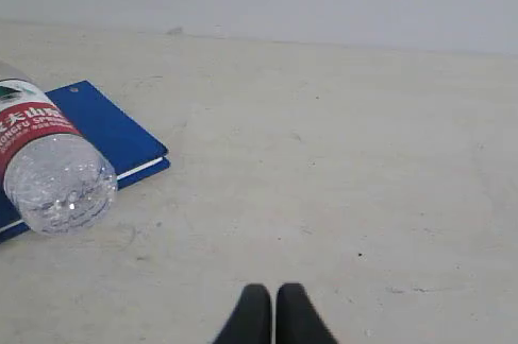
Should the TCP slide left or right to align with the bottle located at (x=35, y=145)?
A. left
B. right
A

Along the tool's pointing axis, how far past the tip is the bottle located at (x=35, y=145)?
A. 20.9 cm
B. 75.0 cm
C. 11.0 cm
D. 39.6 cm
A

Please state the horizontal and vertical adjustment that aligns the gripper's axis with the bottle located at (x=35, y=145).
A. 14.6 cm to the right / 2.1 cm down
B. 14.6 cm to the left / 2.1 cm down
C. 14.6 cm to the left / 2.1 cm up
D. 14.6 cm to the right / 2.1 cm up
B

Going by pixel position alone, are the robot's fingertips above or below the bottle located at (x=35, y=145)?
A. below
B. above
A

